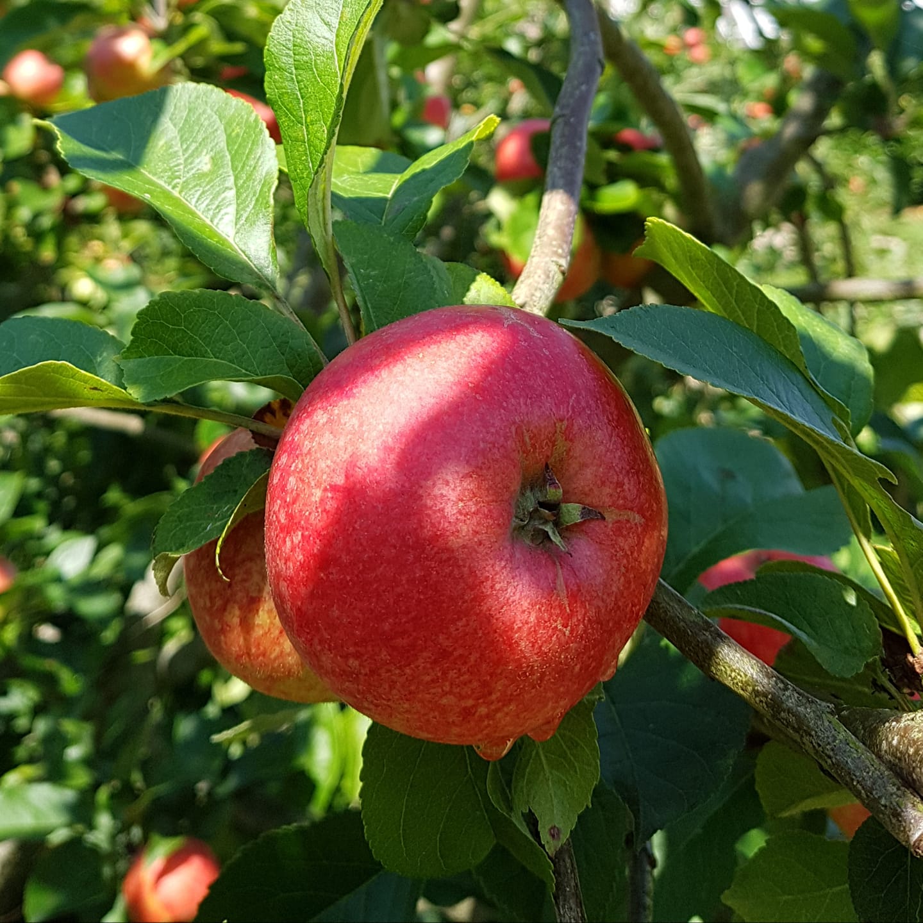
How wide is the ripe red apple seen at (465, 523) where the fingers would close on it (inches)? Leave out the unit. 2.9
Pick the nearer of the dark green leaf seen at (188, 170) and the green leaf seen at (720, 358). green leaf
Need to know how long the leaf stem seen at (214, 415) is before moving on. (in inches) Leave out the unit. 1.1
